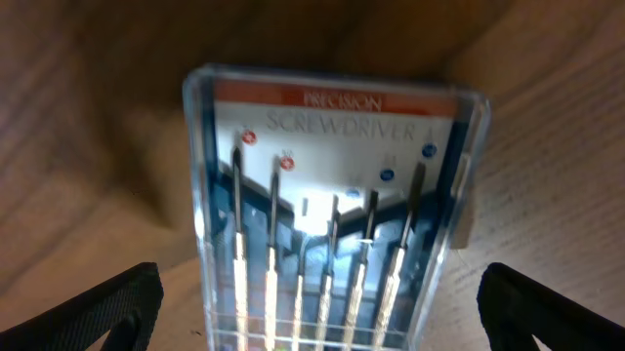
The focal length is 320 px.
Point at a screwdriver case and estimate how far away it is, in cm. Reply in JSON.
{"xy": [339, 133], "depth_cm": 9.0}
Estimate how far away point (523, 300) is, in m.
0.07
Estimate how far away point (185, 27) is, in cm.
8.3
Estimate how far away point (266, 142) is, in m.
0.09
